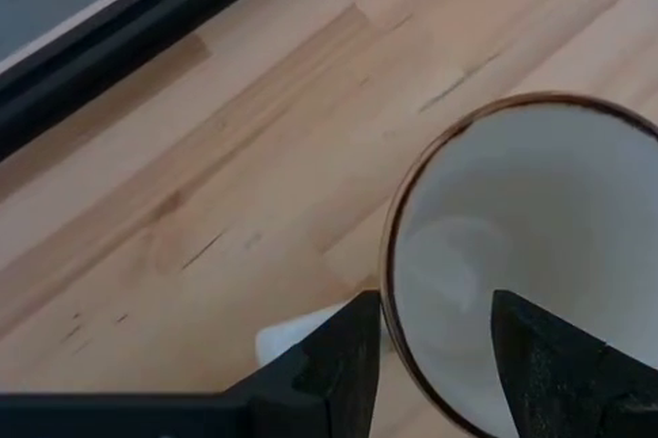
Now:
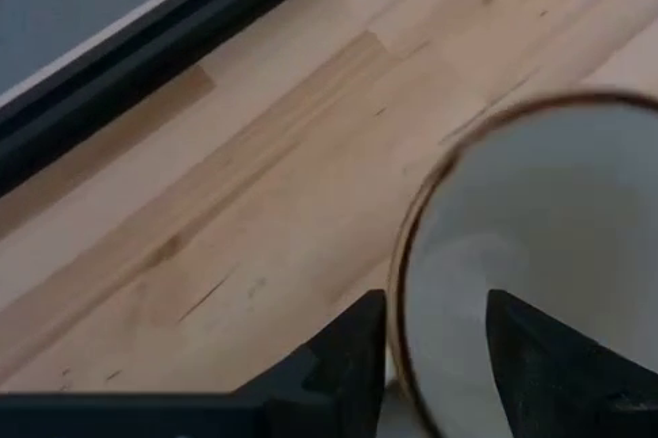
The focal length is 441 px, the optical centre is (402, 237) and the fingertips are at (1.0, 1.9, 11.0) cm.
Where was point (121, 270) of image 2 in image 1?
[128, 222]
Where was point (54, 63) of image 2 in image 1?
[60, 27]
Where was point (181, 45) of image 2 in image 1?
[177, 15]
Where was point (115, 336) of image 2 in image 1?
[125, 282]
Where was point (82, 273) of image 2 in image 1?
[91, 225]
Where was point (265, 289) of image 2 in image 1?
[261, 242]
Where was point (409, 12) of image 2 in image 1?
out of view
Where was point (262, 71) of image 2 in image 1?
[254, 40]
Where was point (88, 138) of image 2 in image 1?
[93, 100]
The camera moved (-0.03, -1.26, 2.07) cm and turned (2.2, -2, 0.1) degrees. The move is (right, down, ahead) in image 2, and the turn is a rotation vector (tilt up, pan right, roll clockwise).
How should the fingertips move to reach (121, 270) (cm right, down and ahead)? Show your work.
Match in image 1: (128, 222)
Lens distortion: small
With the camera's turn undone = (128, 222) rotated by (-2.2, 2, -0.1) degrees = (149, 240)
Shift in y = 240 - 270 = -30 px
Pixels from centre = 240 - 237 = 3 px
Depth = (focal length · move down - pixels from centre · move ahead) / shift = (441 · (-1.26) - 3 · 2.07) / (-30) = (-555.66 - 6.21) / (-30) = -561.87 / (-30) = 18.7 cm
Right of the camera = (x - centre x) · depth / focal length = (121 - 402) · 18.7 / 441 = -11.9 cm
Down from the camera = (y - centre y) · depth / focal length = (270 - 237) · 18.7 / 441 = 1.4 cm
Offset = (right, down, depth) - fingertips = (-11.9, 1.4, 18.7) - (1.0, 1.9, 11.0) = (-12.9, -0.5, 7.7) cm
Between the fingers? no
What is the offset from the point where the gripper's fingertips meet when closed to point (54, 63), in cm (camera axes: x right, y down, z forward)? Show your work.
Match in image 1: (60, 27)
Lens distortion: small
With the camera's turn undone = (60, 27) rotated by (-2.2, 2, -0.1) degrees = (89, 53)
Shift in x = 89 - 54 = 35 px
Pixels from centre = 89 - 402 = -313 px
Depth = (focal length · move right - pixels from centre · move ahead) / shift = (441 · (-0.03) - (-313) · 2.07) / 35 = (-13.23 - (-647.91)) / 35 = 634.68 / 35 = 18.1 cm
Right of the camera ≈ -14.5 cm
Down from the camera ≈ -7.3 cm
Offset = (right, down, depth) - fingertips = (-14.5, -7.3, 18.1) - (1.0, 1.9, 11.0) = (-15.5, -9.2, 7.1) cm
Between the fingers? no
